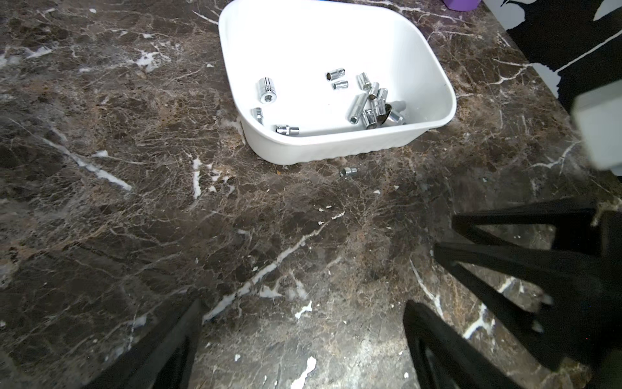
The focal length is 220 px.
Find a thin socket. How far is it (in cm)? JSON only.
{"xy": [361, 99], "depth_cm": 28.6}
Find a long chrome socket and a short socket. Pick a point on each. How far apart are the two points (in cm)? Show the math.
Long chrome socket: at (370, 120), depth ≈ 27.7 cm
Short socket: at (266, 87), depth ≈ 25.9 cm
Gap across the image ≈ 13.2 cm
Depth gap = 27.7 − 25.9 = 1.8 cm
Distance = √(gap across the image² + depth gap²) = √(13.2² + 1.8²) = 13.3 cm
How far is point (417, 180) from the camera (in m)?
0.277
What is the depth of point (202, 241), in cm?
19.1
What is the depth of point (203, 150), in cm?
22.0
